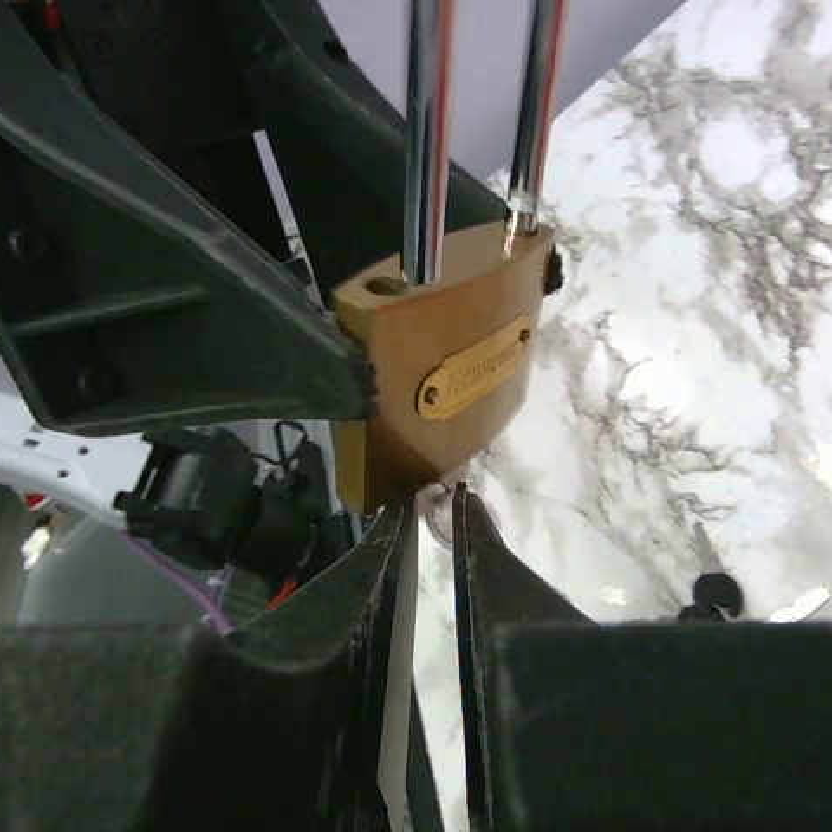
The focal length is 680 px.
- How long is a straight line from the fingertips to the brass padlock seen at <446, 342>? (in centimeters)
- 4.3 cm.
